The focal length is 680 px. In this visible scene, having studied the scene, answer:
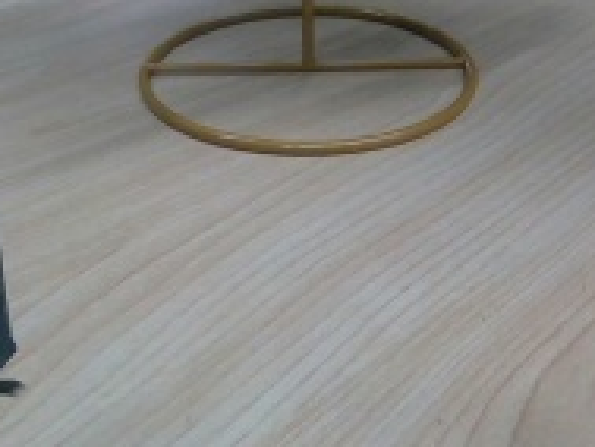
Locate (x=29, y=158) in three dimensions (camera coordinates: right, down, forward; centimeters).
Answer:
(-10.6, -2.6, 26.4)

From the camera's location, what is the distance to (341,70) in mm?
326

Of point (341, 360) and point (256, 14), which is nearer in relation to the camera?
point (341, 360)

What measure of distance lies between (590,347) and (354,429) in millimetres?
69

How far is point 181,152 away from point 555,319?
0.489ft

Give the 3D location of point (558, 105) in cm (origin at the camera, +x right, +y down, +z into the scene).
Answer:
(11.2, -5.1, 29.8)

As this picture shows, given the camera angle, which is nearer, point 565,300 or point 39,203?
point 565,300

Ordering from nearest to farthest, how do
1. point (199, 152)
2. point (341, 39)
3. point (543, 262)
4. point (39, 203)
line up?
point (543, 262) < point (39, 203) < point (199, 152) < point (341, 39)

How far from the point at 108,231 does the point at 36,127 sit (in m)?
0.087

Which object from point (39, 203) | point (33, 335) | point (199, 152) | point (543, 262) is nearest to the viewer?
point (33, 335)

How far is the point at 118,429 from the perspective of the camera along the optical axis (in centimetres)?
16.3

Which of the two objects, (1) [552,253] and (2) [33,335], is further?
(1) [552,253]

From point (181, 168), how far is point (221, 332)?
3.48 inches

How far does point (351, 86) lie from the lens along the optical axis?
0.312m

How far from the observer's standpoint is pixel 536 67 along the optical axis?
0.328 meters

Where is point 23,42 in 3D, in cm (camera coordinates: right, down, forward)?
(-15.1, -10.0, 36.4)

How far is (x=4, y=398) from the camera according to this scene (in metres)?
0.170

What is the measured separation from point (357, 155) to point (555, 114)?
92 mm

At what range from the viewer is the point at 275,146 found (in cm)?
26.4

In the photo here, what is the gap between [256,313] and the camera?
19.5cm

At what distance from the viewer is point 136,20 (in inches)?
15.29

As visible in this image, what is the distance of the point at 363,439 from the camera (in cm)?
16.2

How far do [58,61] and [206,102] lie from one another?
9.7 centimetres
